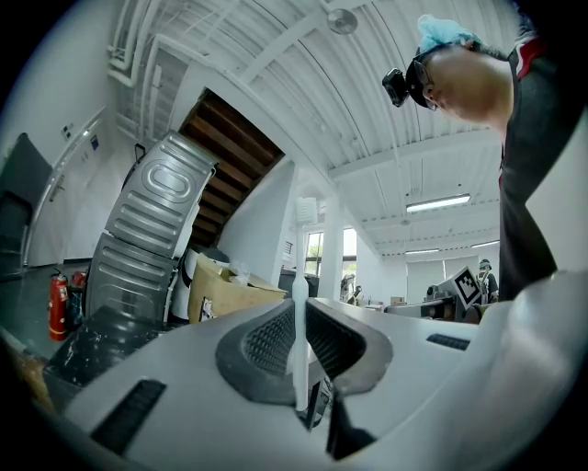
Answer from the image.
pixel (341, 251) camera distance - 196 cm
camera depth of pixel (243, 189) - 208 cm
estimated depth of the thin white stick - 11 cm
